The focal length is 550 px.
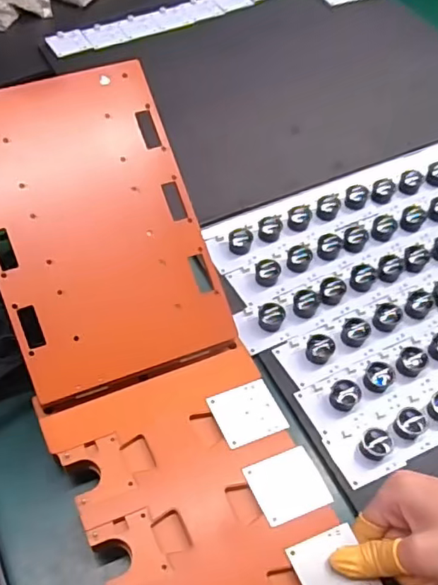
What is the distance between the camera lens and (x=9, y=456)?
0.397m

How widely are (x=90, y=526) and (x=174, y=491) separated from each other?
0.203 feet

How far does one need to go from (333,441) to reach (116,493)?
174 mm

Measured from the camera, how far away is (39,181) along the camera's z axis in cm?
41.2

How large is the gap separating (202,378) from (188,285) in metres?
0.072

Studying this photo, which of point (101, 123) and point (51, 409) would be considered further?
point (101, 123)

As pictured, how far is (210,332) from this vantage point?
425 millimetres

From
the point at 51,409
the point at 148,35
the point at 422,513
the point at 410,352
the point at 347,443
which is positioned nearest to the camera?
the point at 422,513

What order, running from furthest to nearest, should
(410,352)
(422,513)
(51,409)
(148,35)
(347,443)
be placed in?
(148,35), (410,352), (347,443), (51,409), (422,513)

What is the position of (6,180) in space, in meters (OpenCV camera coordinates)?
(-0.156, -0.081, 0.403)

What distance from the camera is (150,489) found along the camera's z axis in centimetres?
35.9

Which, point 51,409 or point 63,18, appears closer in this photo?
point 51,409

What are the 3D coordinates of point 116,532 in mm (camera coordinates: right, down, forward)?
(-67, 158, 337)

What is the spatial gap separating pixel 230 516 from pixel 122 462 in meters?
0.084

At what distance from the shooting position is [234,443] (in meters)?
0.386

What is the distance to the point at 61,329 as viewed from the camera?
15.31 inches

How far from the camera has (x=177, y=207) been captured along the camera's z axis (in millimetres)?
440

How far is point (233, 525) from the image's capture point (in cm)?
35.0

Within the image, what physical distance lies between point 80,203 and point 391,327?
0.281m

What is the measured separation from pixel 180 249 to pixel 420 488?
0.235m

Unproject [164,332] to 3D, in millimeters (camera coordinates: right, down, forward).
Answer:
(-42, 30, 411)

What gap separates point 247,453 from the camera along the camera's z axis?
383 millimetres

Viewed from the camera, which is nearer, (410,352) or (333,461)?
(333,461)
